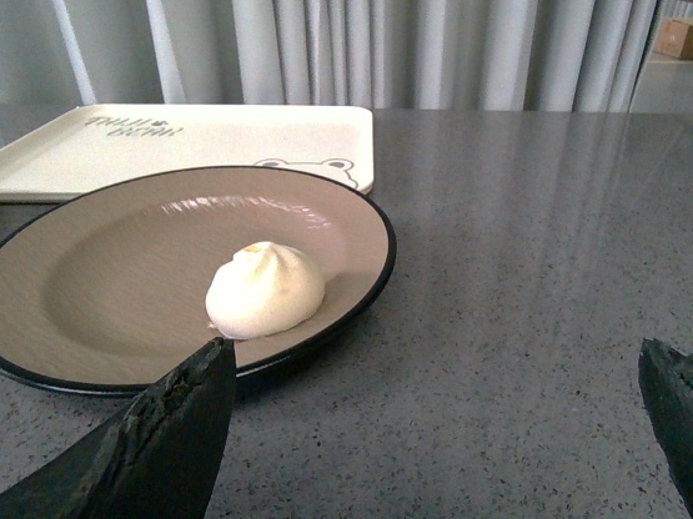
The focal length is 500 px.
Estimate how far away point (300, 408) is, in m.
0.24
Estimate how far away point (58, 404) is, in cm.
24.4
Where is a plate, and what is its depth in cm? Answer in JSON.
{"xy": [96, 297], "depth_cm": 28.3}
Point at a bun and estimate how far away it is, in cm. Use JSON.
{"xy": [267, 292], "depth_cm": 23.0}
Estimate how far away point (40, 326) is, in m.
0.23
